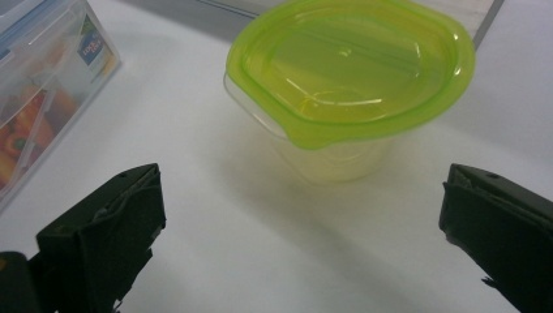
Which one is farther, camera-wise: the spot at (543, 88) or the spot at (294, 224)? Answer: The spot at (543, 88), I'd say.
Which one is farther, camera-wise: the spot at (389, 221) or the box @ (44, 91)? Answer: The box @ (44, 91), I'd say.
Which one is farther, camera-wise: the spot at (376, 159) or the spot at (136, 133)? Answer: The spot at (136, 133), I'd say.
So how far is the box @ (44, 91) from the spot at (389, 221)? Answer: That's roughly 0.23 meters.
Estimate depth: the spot at (226, 252). Answer: Depth: 0.15 meters.
